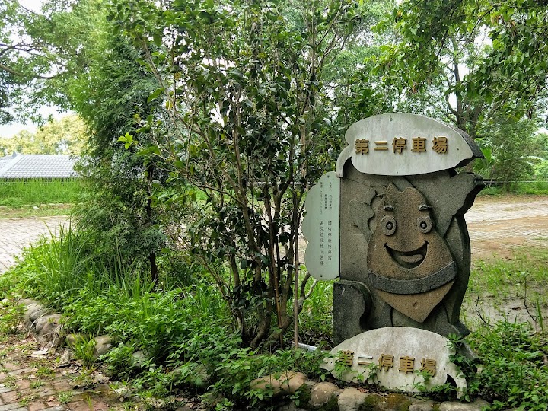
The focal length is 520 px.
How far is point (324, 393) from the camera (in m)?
3.264
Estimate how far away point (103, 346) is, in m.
4.188
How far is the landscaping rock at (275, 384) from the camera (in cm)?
335.0
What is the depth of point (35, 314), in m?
5.117
